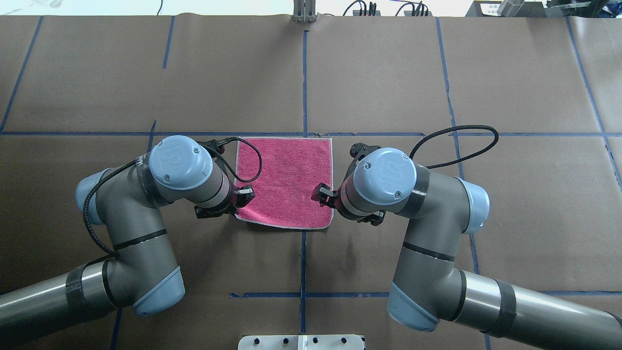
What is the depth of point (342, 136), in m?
0.896
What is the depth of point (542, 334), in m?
0.451
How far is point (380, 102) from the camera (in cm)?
93.3
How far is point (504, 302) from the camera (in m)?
0.458
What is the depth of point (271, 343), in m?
0.706
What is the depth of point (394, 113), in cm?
92.6
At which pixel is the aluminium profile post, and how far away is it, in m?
(303, 11), 0.992 m
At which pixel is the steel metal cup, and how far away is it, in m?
(508, 8), 1.078 m
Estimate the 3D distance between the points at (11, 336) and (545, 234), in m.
1.021
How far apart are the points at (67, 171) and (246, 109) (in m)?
0.473
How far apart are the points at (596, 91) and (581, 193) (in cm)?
31.8
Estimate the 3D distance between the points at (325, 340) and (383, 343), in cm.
12.3
